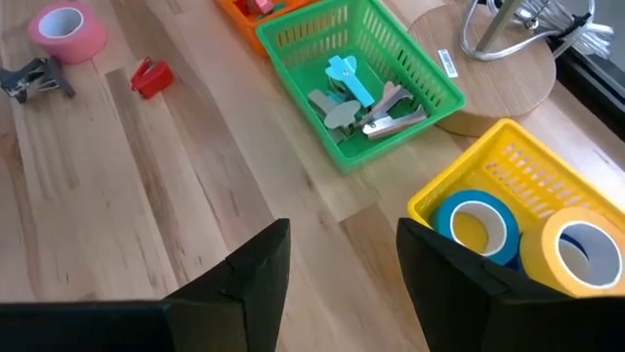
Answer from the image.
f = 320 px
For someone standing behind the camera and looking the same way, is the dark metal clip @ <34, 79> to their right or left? left
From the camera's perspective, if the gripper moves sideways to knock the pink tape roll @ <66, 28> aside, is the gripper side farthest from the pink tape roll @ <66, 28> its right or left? right
